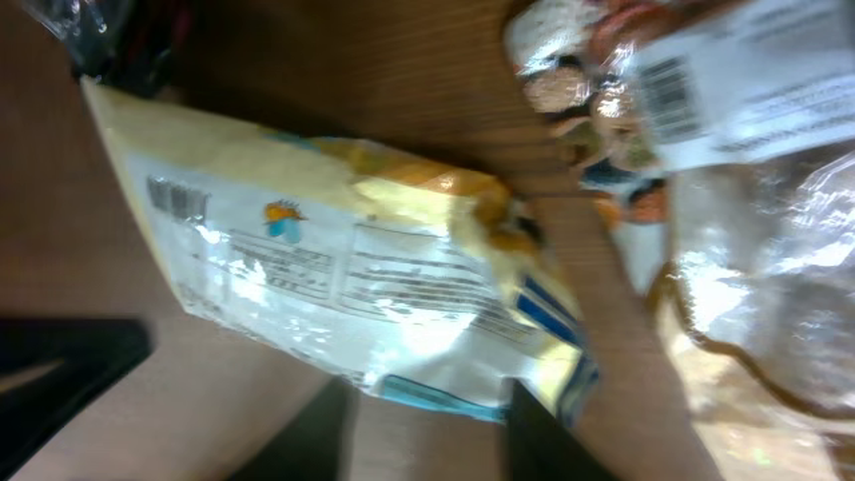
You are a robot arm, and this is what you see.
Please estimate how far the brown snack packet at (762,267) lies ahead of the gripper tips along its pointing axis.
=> 5.2 cm
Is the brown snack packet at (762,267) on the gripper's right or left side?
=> Right
